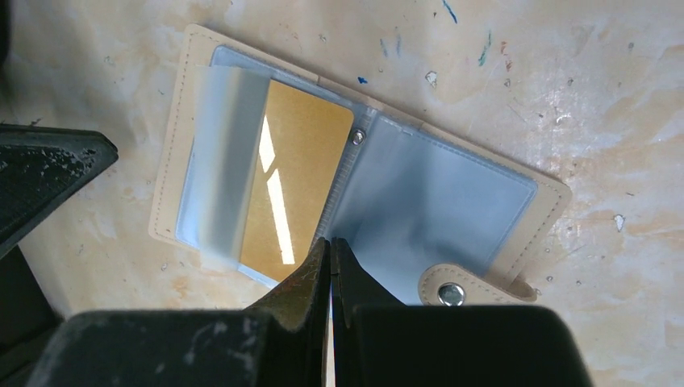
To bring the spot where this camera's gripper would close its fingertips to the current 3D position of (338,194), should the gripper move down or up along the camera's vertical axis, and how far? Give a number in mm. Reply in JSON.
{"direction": "up", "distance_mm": 21}

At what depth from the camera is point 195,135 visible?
6.22 inches

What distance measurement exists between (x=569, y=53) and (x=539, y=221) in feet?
0.193

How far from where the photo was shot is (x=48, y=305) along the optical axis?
0.236 m

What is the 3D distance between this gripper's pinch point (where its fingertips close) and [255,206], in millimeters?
38

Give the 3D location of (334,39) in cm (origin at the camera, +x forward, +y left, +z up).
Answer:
(13.1, 0.3, 5.9)

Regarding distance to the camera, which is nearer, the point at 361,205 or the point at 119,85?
the point at 361,205

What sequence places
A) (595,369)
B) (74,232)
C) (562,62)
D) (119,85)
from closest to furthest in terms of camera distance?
(562,62) → (595,369) → (119,85) → (74,232)

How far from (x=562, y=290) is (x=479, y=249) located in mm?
37

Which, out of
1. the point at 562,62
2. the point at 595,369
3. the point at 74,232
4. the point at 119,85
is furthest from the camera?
the point at 74,232

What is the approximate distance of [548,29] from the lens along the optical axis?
11.2 cm

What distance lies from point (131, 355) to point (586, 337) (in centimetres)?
16.7

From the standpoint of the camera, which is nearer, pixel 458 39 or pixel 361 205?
pixel 458 39

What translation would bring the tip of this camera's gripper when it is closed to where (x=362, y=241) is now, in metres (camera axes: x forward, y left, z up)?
(-0.001, -0.012, 0.001)

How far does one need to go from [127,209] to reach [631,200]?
8.98 inches

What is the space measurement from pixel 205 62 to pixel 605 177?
160mm

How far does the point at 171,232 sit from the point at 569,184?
0.605ft

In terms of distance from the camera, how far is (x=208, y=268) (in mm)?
185

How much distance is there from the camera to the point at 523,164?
12.6 centimetres

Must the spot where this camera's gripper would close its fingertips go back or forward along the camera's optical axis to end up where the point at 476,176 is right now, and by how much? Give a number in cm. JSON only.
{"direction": "back", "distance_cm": 2.0}

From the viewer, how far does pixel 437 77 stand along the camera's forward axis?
126 millimetres

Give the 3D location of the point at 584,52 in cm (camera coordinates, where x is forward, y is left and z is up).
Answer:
(11.1, -7.8, 4.6)

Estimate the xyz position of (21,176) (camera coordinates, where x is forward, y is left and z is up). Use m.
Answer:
(0.133, 0.124, 0.007)

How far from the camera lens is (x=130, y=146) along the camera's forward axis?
17.4 cm

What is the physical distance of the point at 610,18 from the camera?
0.350 feet

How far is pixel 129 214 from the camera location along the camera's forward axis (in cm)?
18.9

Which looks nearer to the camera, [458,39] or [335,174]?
[458,39]
